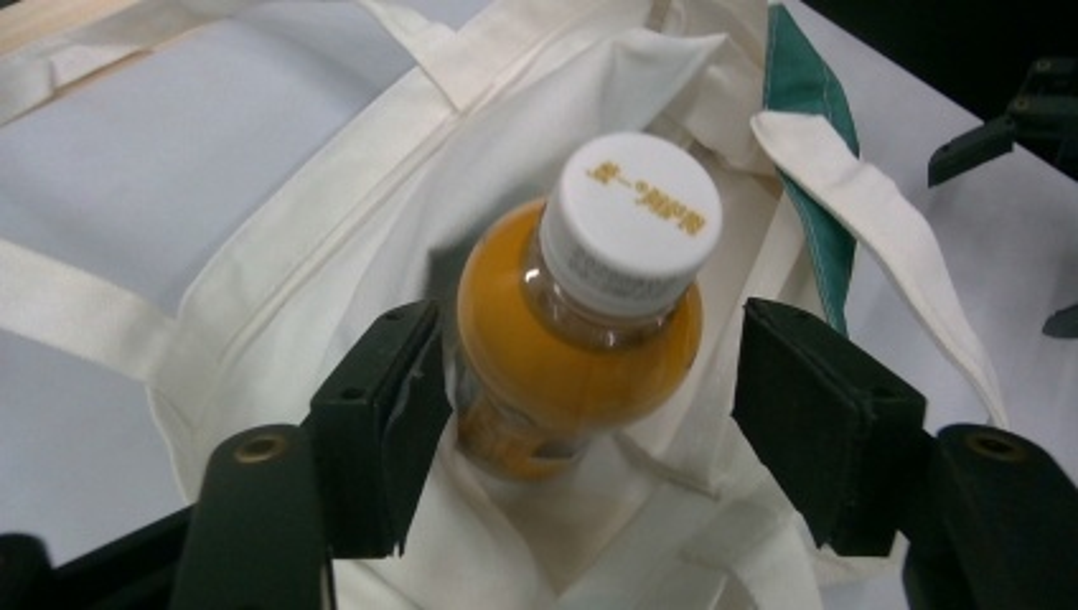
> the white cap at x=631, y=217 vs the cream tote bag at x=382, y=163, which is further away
the cream tote bag
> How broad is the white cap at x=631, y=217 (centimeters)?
2.7cm
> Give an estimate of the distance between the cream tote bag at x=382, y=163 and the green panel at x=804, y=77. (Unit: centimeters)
18.1cm
